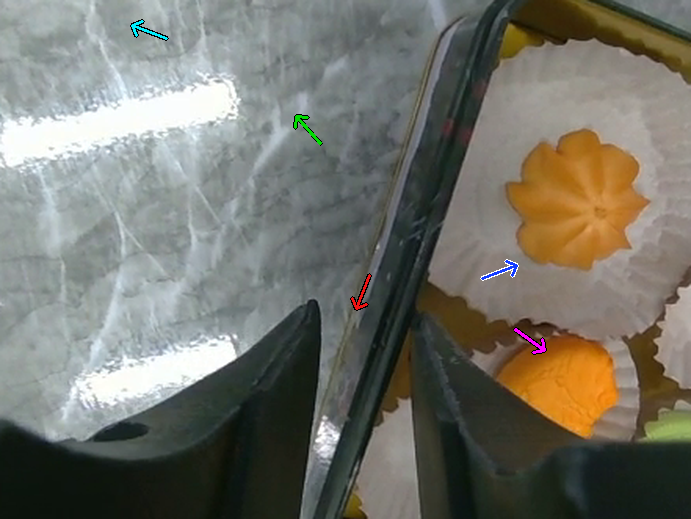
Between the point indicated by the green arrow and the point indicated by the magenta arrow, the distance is 10cm.
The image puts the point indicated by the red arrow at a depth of 20cm.
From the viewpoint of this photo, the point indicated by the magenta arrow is 18cm away.
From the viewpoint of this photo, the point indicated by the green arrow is 18cm away.
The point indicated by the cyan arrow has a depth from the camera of 17cm.
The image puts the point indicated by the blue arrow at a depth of 18cm.
